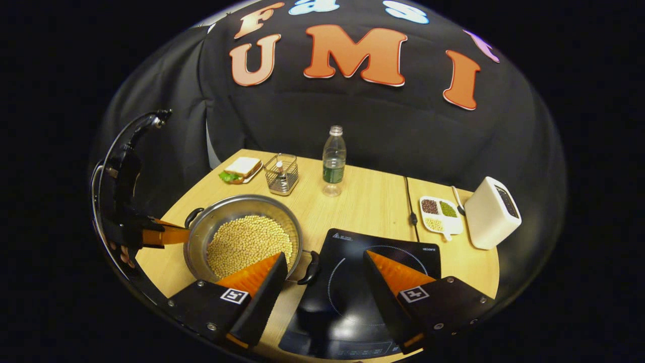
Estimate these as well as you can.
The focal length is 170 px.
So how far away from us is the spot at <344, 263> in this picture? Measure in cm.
25.9 centimeters

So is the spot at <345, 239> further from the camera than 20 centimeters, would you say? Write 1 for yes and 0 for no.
1

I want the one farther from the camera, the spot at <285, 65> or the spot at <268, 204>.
the spot at <285, 65>

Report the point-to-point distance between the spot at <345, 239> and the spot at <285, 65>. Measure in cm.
66.3 centimeters

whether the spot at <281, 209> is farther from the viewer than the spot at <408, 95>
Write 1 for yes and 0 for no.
0

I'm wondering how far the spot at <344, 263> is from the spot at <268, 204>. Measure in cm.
20.3 centimeters

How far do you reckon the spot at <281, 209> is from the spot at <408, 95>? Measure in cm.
56.4 centimeters

